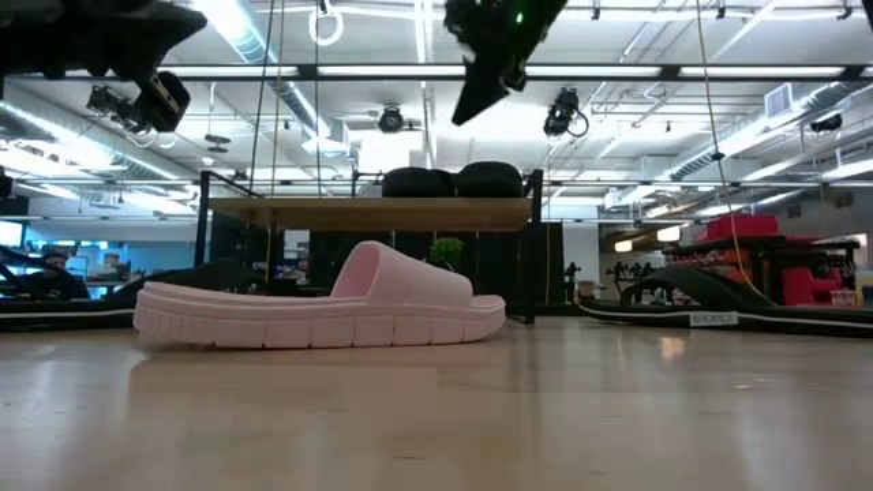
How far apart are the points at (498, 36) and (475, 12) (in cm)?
7.8
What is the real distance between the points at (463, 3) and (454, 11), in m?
0.012
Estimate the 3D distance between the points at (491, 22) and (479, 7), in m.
0.021
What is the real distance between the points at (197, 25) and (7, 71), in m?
0.181
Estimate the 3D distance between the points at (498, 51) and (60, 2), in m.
0.366
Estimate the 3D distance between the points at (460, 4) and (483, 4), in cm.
2.9
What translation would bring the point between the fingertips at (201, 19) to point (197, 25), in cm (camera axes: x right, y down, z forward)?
-0.2, 0.5, -0.2
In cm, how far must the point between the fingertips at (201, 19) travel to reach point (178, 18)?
1.7
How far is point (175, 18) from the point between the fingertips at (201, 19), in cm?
1.9
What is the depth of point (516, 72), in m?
0.577
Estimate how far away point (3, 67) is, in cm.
37.7
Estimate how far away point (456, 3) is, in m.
0.490
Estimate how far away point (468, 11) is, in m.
0.488
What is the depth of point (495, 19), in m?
0.500
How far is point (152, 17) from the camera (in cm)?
34.6
